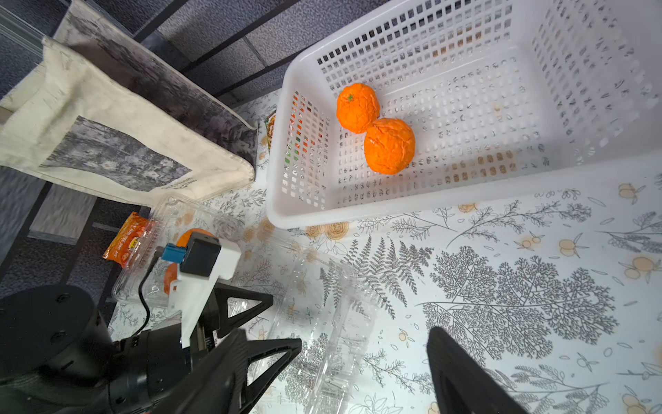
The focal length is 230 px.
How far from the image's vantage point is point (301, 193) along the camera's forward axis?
1.055 feet

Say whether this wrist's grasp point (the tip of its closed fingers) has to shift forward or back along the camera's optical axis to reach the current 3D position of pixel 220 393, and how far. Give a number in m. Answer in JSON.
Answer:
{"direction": "back", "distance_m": 0.019}

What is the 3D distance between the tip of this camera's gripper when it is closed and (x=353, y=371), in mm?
223

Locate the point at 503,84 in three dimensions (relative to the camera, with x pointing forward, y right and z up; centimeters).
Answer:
(29.9, 21.9, 14.9)

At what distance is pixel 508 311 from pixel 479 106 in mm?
233

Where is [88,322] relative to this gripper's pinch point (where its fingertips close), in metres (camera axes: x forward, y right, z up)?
(0.056, -0.161, -0.019)

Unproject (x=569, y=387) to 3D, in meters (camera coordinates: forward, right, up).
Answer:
(0.194, 0.198, -0.140)

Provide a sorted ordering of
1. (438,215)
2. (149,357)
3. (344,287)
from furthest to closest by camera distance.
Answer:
(344,287)
(438,215)
(149,357)

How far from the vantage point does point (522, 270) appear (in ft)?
0.765

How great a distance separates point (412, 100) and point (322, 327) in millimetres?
337

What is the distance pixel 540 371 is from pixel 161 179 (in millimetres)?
649

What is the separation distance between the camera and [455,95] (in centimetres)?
32.6

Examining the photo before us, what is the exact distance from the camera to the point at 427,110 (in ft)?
1.117

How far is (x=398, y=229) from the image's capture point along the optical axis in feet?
1.008

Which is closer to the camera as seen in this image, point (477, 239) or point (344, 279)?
point (477, 239)

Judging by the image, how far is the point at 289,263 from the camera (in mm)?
373

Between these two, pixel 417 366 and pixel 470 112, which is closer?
pixel 417 366

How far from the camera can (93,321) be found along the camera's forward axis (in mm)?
156

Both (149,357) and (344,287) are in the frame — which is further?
(344,287)

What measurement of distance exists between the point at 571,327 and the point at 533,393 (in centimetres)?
6.4

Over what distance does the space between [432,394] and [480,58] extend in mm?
396

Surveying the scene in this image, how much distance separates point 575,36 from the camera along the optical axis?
0.720 ft

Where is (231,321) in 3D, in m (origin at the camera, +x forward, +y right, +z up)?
(0.277, -0.122, -0.125)

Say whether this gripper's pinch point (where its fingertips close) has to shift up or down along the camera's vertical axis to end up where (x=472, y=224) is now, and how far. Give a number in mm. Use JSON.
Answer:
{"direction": "up", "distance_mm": 33}

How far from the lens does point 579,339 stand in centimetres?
20.0

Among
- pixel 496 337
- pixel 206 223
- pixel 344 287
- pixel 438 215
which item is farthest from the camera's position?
pixel 206 223

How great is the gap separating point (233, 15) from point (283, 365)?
580 millimetres
